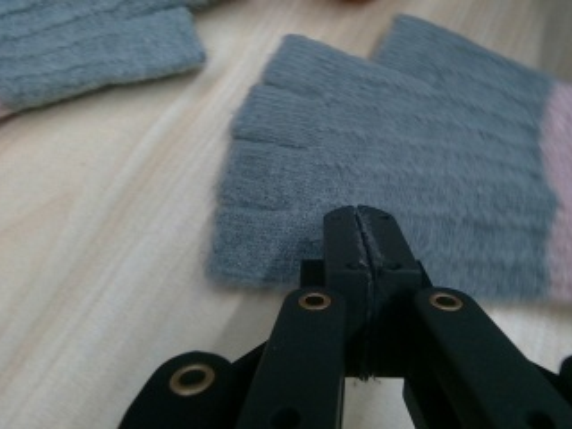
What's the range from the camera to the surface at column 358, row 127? Roughly 0.120 m from the viewpoint.
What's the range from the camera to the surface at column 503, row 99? Roughly 0.125 m from the viewpoint.
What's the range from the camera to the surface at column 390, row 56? Roughly 0.136 m from the viewpoint.
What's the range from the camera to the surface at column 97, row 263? Roughly 0.123 m from the viewpoint.
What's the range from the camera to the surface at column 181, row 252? Roughly 0.124 m from the viewpoint.
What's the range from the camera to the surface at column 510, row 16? Roughly 0.163 m from the viewpoint.
